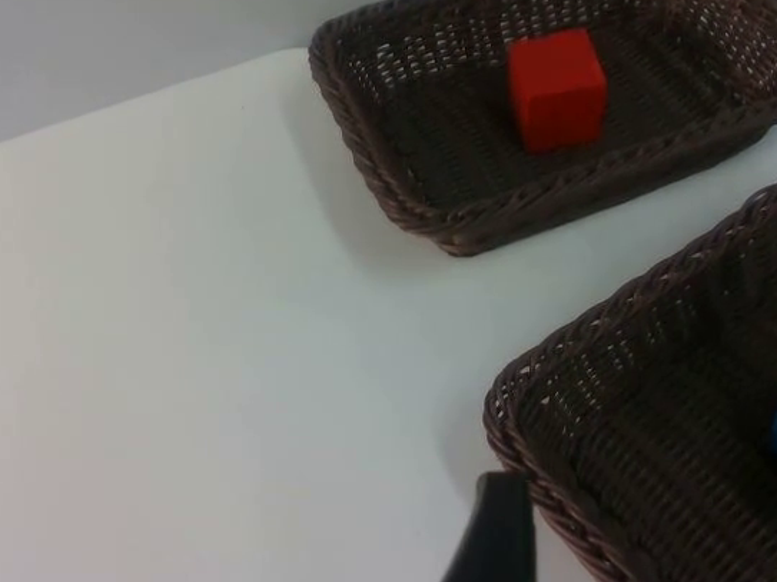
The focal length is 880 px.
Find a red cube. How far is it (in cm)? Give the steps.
Pixel: (557, 82)
Edge pixels: (547, 36), (571, 145)
Size in the image = √((571 − 547)² + (145 − 36)²) = 112 px
Actual size ≈ 6.9 cm
Depth = focal length × actual size ÷ size in the image = 880 × 6.9 ÷ 112 = 54.2 cm
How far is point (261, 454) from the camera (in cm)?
47.8
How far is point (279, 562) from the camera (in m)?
0.445
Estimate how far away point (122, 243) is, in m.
0.563
